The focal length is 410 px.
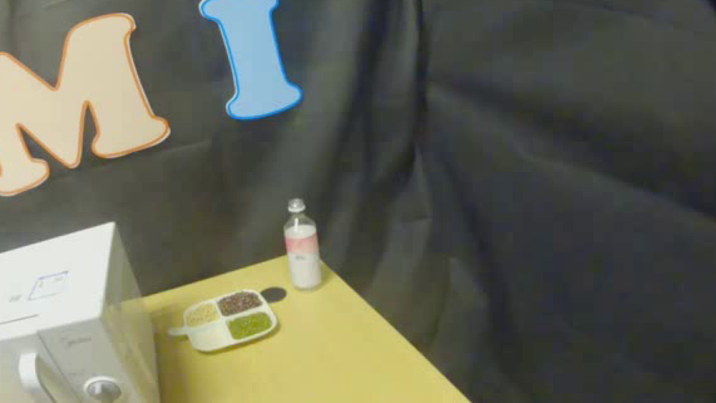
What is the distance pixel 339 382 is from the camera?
1.732 feet

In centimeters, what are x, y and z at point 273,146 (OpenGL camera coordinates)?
(-16.9, 13.0, -82.7)

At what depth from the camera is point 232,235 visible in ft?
2.746

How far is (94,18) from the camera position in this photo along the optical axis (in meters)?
0.560

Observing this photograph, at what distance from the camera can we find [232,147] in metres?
0.780

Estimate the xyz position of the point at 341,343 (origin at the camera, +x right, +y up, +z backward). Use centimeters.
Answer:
(-1.5, -25.2, -61.7)

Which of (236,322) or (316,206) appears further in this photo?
(316,206)

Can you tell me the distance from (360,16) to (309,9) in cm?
11.4

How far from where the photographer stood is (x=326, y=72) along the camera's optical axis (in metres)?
0.831

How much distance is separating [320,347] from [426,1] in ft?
2.803

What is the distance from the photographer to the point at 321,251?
961mm

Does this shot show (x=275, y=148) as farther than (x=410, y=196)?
No

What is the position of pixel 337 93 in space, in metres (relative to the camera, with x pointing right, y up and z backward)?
(-0.028, 0.260, -0.851)

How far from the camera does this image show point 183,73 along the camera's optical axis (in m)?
0.683

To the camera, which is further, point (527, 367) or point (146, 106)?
point (527, 367)

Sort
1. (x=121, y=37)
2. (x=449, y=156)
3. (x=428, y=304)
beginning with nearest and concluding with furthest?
(x=121, y=37) → (x=449, y=156) → (x=428, y=304)

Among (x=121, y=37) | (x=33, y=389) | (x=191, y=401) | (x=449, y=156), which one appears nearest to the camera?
(x=33, y=389)

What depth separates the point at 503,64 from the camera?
0.736 m

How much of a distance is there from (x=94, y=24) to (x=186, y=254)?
1.876ft

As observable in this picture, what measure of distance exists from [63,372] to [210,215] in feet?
1.698

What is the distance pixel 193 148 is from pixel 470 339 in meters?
0.894

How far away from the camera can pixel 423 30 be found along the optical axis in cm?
89.0

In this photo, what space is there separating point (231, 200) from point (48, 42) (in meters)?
0.522
